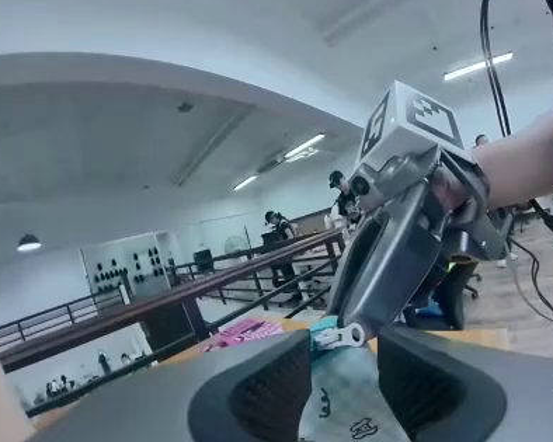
[request] Along the viewing direction, how far away is the spot at (197, 194)?
a: 3.45 m b: 17.37 m c: 10.13 m d: 5.91 m
[reply] d
[request] The spot at (494, 128) — depth?
a: 1.31 m b: 0.76 m c: 2.27 m d: 3.91 m
[reply] c
[request] With the spot at (242, 93) as zero, what's the depth of the spot at (242, 178)?
a: 1.11 m b: 4.59 m c: 2.25 m d: 9.36 m
[reply] b
[request] Which has the larger distance to the camera, the spot at (336, 362) or the spot at (484, 87)?
a: the spot at (336, 362) b: the spot at (484, 87)
[reply] b
[request] how far away is the spot at (341, 62) from the camera in this shot
a: 5.75 m b: 2.57 m c: 8.59 m d: 3.84 m
[reply] b
[request] How distant is the spot at (197, 194) from the spot at (242, 93)?
a: 4.85 m b: 3.02 m
[reply] a
[request] How far off is the spot at (242, 178) from the spot at (336, 362)?
a: 13.28 m b: 2.86 m c: 6.16 m d: 1.33 m
[reply] c
[request] Roughly how far is the spot at (484, 87) from the spot at (494, 128) in the actual scene?
a: 2.25 m b: 0.81 m c: 3.75 m d: 1.35 m
[reply] b
